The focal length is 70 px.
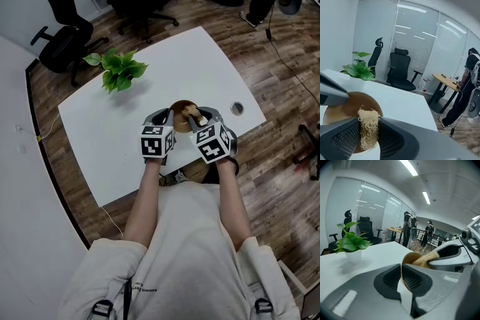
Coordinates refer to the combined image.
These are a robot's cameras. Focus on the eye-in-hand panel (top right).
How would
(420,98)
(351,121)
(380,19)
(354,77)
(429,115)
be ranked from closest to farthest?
(351,121), (354,77), (429,115), (420,98), (380,19)

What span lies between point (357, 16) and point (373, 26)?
0.591 m

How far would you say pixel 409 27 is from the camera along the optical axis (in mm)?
1677

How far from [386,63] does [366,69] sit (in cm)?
170.6

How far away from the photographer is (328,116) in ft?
0.280

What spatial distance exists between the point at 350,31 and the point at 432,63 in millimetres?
2334

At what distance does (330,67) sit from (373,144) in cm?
188.0

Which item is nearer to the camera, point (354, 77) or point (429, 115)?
point (354, 77)

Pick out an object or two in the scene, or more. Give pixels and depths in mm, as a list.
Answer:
- loofah scrubber (368, 124): 77 mm

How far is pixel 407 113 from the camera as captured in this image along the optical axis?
1.227 ft

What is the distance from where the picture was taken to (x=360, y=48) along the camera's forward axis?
69.72 inches

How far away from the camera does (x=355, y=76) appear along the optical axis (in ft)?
1.061

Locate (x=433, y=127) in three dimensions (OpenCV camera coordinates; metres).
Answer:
(0.188, 0.230, 0.353)

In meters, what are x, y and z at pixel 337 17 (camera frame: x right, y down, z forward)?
(-1.187, -1.412, 0.903)

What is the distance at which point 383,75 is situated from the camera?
6.931ft

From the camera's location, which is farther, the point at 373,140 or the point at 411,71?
the point at 411,71

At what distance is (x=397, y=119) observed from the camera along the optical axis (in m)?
0.318

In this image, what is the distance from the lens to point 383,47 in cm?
183.4
